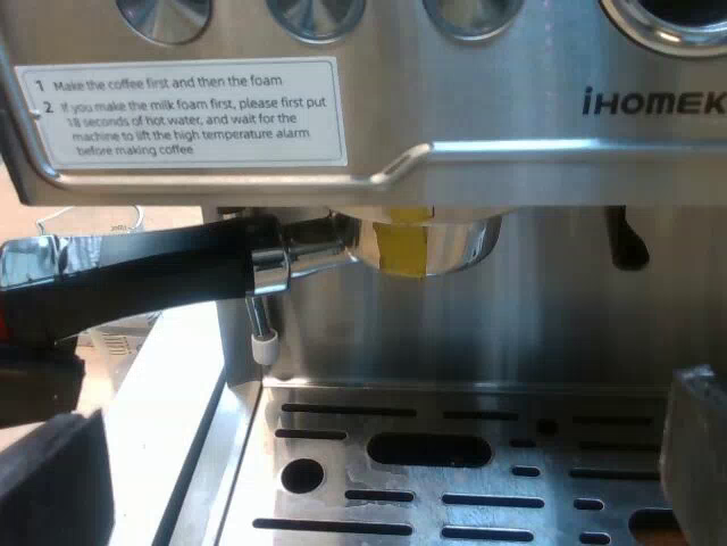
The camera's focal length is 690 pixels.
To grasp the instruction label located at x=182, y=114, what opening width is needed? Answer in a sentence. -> I'd estimate 25 mm.
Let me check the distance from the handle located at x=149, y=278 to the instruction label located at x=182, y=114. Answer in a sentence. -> They're about 72 mm apart.
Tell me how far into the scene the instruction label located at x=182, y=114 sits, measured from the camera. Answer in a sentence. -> The depth is 152 mm.
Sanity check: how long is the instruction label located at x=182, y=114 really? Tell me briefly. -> 68 mm or so.
